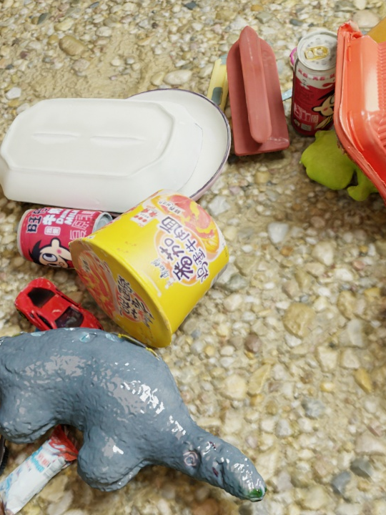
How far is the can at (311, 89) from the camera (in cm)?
72.7
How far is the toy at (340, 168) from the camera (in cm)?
73.3
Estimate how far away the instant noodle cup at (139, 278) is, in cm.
66.2
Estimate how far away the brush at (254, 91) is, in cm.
76.3
